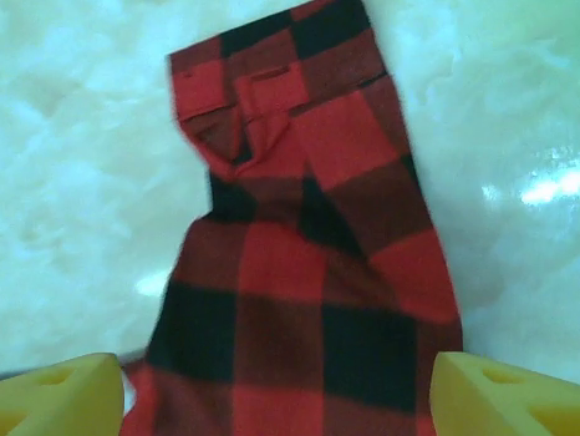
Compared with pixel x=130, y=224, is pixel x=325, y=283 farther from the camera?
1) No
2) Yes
1)
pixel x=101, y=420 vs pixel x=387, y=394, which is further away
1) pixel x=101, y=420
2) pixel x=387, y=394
2)
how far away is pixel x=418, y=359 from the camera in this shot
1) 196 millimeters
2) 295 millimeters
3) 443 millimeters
1)
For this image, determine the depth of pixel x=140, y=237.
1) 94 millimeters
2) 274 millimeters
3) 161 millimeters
2)
